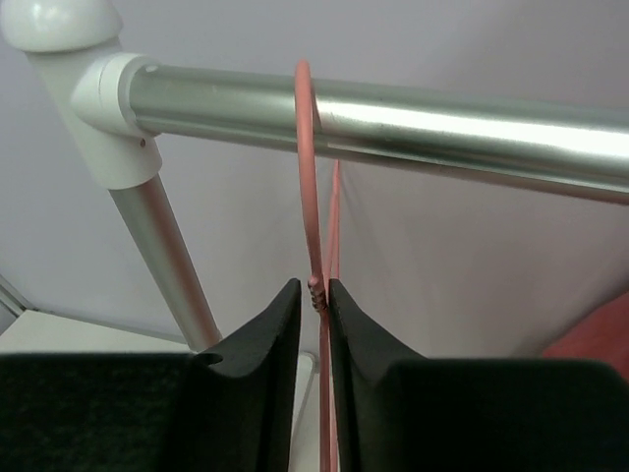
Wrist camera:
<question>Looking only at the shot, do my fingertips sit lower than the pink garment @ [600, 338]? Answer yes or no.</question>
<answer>No.</answer>
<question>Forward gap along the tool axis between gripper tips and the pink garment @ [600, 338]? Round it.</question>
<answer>8 cm ahead.</answer>
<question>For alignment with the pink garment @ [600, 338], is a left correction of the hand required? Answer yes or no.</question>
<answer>No.</answer>
